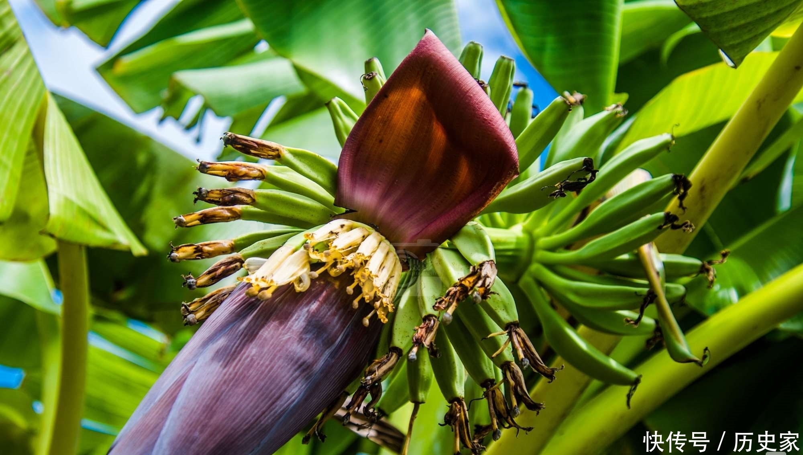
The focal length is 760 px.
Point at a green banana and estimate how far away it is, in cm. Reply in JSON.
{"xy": [615, 240], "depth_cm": 57.1}
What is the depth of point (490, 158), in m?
0.479
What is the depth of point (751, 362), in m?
0.818
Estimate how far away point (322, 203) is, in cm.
53.4
